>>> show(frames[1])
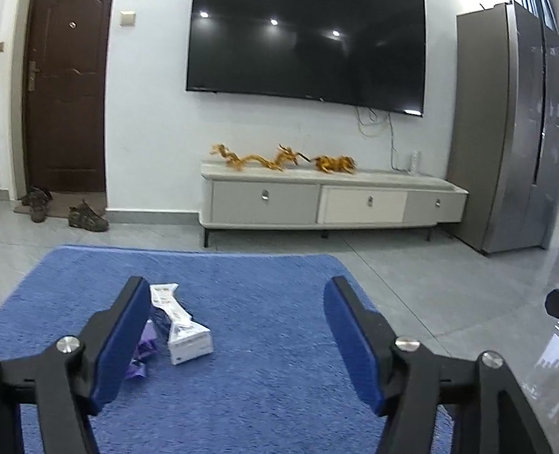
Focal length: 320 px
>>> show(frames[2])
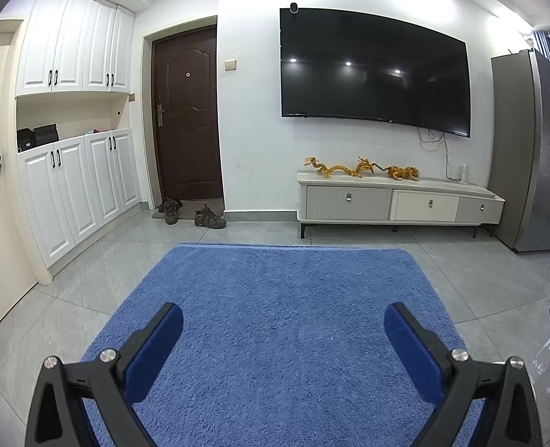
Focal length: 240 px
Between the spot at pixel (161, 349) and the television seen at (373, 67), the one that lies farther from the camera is the television seen at (373, 67).
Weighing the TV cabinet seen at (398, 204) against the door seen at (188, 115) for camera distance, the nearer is the TV cabinet.
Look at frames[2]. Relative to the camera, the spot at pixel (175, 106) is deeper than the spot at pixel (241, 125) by 1.8 feet.
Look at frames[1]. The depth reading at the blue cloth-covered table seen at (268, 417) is 1.0 feet.
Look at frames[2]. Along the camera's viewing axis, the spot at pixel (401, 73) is 4.3 feet out.
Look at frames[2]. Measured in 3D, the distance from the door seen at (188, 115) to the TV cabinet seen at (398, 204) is 7.1 feet.
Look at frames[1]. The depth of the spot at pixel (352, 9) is 5.1 feet.
